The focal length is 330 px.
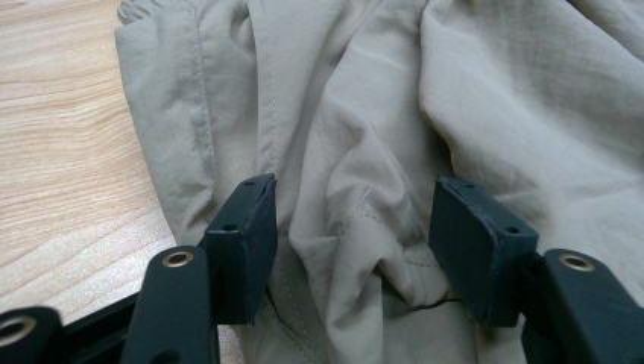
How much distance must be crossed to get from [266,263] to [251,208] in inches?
0.61

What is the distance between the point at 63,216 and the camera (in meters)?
0.11

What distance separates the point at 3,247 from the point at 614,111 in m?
0.21

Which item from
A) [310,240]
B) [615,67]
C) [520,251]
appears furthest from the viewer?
[615,67]

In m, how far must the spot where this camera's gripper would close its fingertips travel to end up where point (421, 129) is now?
0.04

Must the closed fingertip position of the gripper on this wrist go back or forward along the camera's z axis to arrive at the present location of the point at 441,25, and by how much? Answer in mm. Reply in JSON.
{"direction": "forward", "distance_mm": 35}

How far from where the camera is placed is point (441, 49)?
134 mm

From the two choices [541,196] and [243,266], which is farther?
[541,196]

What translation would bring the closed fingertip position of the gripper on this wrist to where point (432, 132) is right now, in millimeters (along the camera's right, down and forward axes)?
(30, -25, 5)

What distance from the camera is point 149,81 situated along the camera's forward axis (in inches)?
4.60

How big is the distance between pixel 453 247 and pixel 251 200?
5.2 cm

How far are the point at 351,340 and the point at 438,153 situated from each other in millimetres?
68

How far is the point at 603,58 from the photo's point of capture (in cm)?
11.9

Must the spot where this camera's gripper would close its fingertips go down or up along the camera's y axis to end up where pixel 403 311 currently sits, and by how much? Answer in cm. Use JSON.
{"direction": "down", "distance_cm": 2.8}

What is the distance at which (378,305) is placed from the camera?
0.08 m

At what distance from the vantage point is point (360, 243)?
88 mm

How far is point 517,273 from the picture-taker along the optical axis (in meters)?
0.07

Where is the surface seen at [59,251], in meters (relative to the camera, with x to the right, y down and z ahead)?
(-0.085, 0.022, 0.106)

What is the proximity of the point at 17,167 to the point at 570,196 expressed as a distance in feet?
0.63

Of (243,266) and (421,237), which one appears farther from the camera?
(421,237)

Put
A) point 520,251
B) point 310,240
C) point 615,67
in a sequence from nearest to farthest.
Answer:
point 520,251 < point 310,240 < point 615,67

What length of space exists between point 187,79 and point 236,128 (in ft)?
0.09

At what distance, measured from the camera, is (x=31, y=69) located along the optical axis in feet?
0.49

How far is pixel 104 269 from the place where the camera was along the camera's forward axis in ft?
0.34

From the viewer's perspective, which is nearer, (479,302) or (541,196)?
(479,302)

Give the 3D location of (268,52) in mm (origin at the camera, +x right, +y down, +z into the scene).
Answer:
(-21, -50, 127)

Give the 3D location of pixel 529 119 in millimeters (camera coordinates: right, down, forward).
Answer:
(76, -23, 120)
